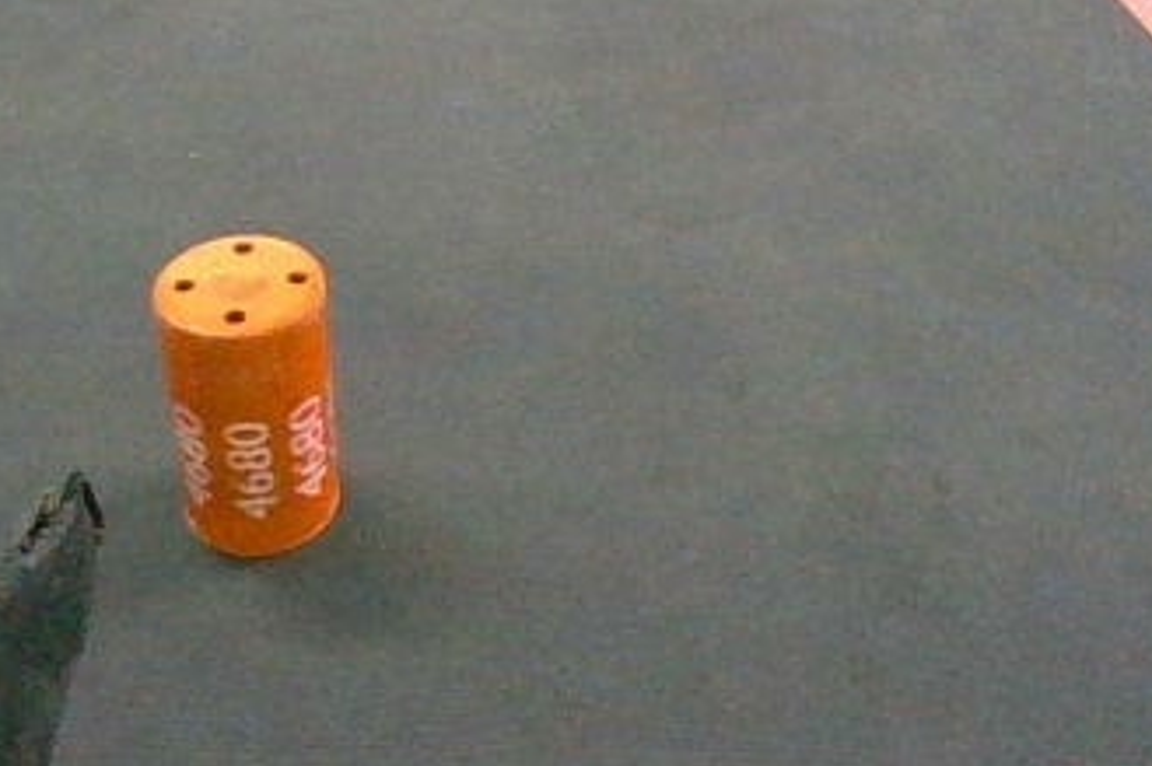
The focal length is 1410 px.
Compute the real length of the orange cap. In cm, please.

around 8.8 cm

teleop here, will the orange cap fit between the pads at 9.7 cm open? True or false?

true

